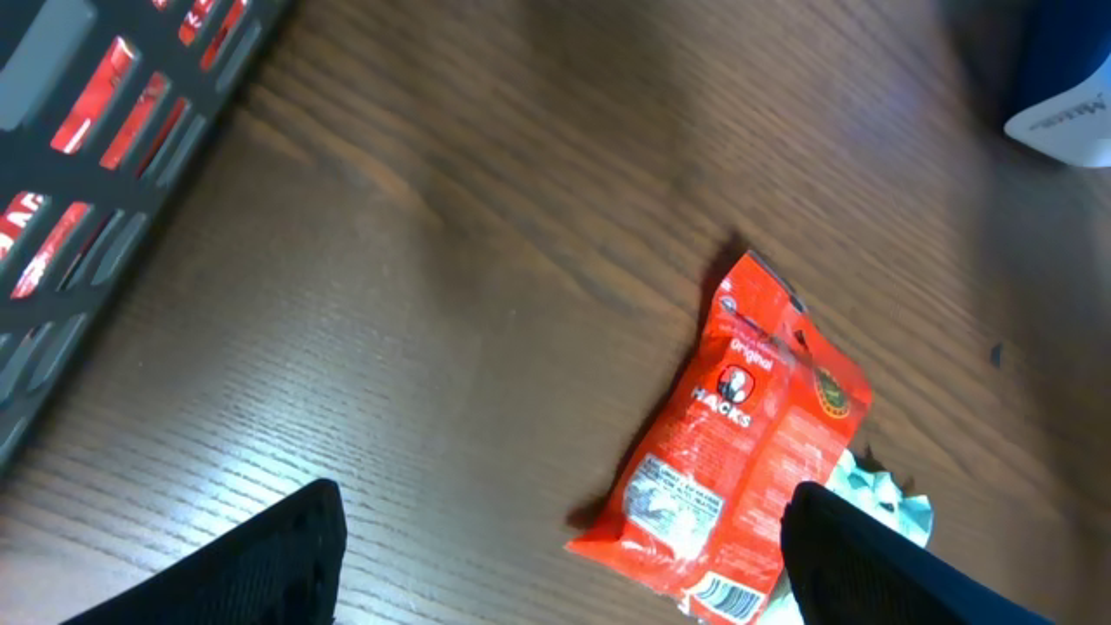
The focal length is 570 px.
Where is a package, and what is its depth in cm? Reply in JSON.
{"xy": [94, 98], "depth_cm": 11.4}
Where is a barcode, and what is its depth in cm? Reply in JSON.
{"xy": [723, 596], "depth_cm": 26.9}
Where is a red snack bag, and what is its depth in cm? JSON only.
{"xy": [766, 408], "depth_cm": 26.4}
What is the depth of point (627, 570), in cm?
26.2
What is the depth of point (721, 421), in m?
0.257
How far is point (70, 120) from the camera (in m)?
0.110
